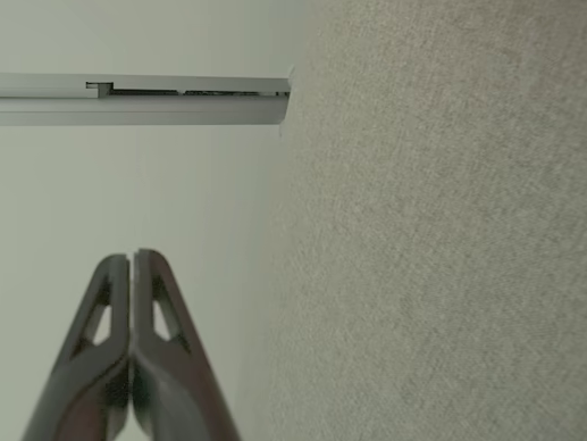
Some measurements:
[request] Can you tell me whether the surface at (6, 422) or the surface at (445, 423) is closer to the camera?
[reply] the surface at (445, 423)
[request] Can you tell me whether the surface at (439, 80) or the surface at (374, 342) is closer to the camera?
[reply] the surface at (439, 80)
[request] Can you tell me whether the surface at (228, 210) or the surface at (267, 435) is closer to the camera?
[reply] the surface at (267, 435)
[request] What's the 3D distance the surface at (267, 435) to the surface at (228, 210)? Round it.
[reply] 14 inches
[request] Depth of the surface at (320, 383) from the viewer? Round it.
[reply] 13 inches
[request] Distance, the surface at (320, 383) to the surface at (6, 422)? Round it.
[reply] 28 inches
[request] need distance the surface at (374, 342) to the surface at (439, 80)
Round it.
[reply] 5 inches
